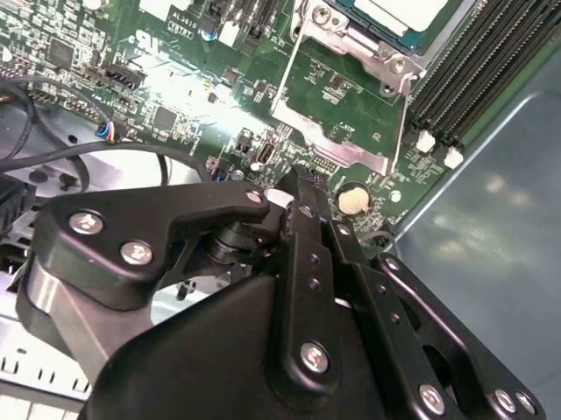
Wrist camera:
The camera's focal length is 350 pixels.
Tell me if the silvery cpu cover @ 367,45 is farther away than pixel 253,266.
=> Yes.
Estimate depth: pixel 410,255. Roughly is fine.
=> 22 cm.
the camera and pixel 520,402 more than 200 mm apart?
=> No.
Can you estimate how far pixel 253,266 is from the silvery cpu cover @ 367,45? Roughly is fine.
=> 12 cm.
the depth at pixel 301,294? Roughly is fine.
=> 8 cm.
